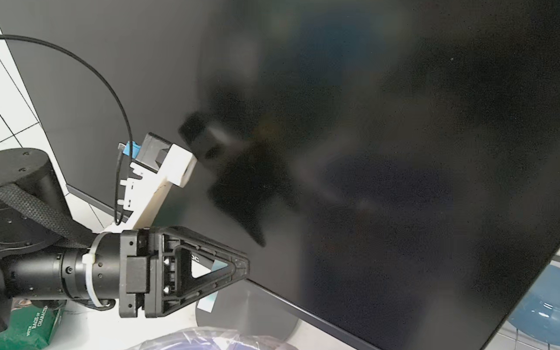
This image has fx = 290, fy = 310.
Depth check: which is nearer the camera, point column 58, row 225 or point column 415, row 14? point column 415, row 14
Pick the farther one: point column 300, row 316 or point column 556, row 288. point column 556, row 288
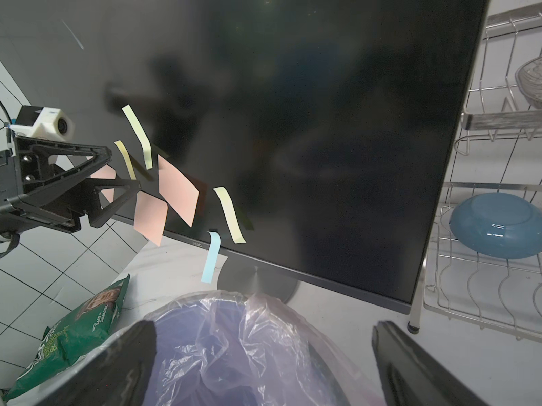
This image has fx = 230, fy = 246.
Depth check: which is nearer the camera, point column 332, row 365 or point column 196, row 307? point column 332, row 365
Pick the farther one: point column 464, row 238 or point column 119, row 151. point column 464, row 238
